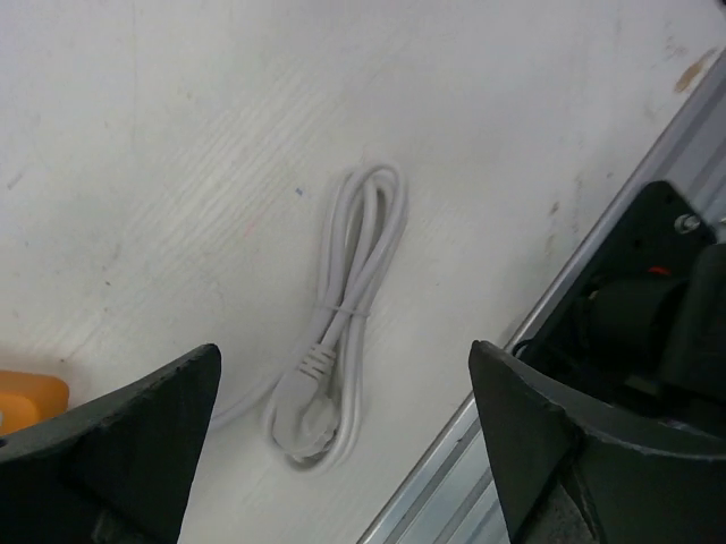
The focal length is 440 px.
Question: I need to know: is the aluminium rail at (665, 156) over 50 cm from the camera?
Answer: no

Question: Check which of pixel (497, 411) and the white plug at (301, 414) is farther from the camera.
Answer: the white plug at (301, 414)

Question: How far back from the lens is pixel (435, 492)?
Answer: 27.6 cm

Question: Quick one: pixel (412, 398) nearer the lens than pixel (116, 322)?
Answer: no

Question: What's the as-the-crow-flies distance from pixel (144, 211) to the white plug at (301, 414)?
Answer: 14.0 cm

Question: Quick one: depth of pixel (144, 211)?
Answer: 23.0 cm

